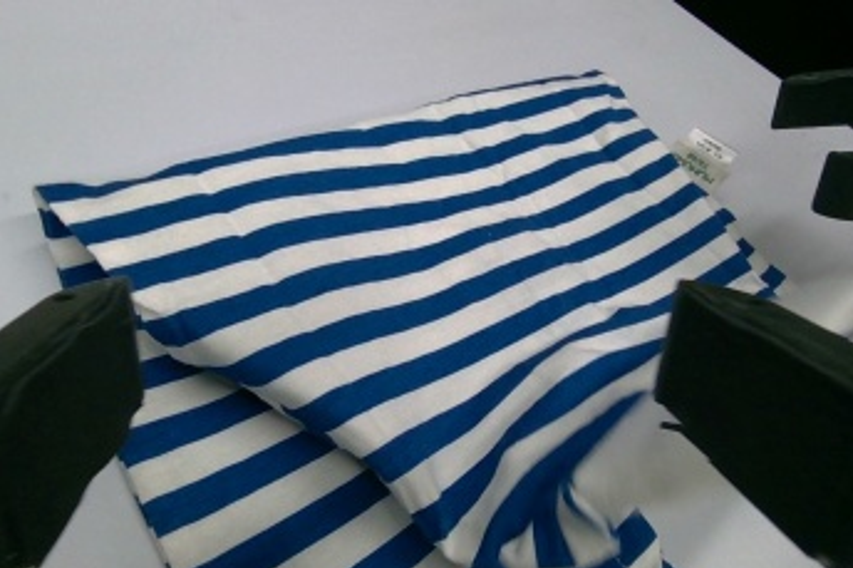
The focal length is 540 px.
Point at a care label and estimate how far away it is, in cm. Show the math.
Position in the image: (705, 155)
Opposite edges: (681, 139), (725, 175)
Size in the image = √((725 − 681)² + (175 − 139)²) = 57 px
Physical size ≈ 2.9 cm
Distance = focal length × physical size ÷ size in the image = 540 × 2.9 ÷ 57 = 27.5 cm
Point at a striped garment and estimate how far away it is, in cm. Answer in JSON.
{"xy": [405, 271], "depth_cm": 18.3}
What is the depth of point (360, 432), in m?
0.144
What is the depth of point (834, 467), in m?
0.063
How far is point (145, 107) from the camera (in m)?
0.211
